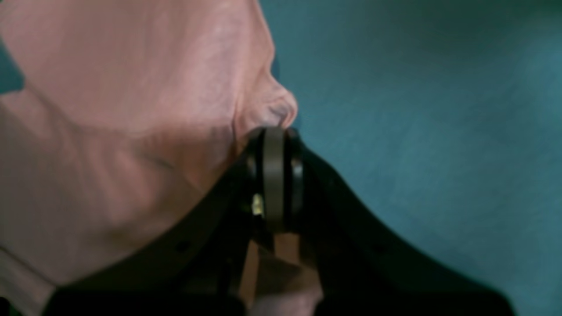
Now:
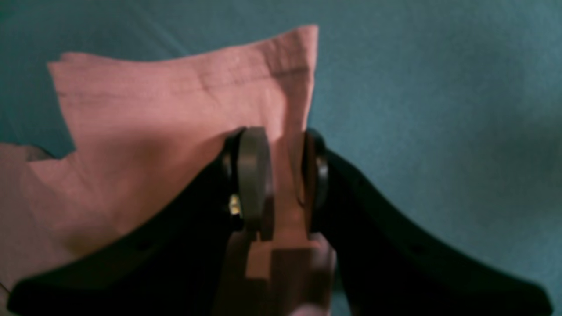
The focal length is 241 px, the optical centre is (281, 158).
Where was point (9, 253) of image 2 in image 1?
[3, 201]
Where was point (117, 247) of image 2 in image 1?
on the gripper
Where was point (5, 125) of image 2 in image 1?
out of view
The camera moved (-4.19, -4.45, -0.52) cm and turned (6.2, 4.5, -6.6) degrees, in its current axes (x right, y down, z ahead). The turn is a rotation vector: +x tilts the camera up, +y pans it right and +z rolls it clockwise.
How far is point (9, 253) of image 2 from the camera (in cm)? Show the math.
Match in image 1: (3, 201)
Lens distortion: too large to triangulate
Depth ~ 17.9 cm
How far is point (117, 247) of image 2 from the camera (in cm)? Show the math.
Match in image 1: it moves with the camera, so can't triangulate
Depth ~ 5.6 cm
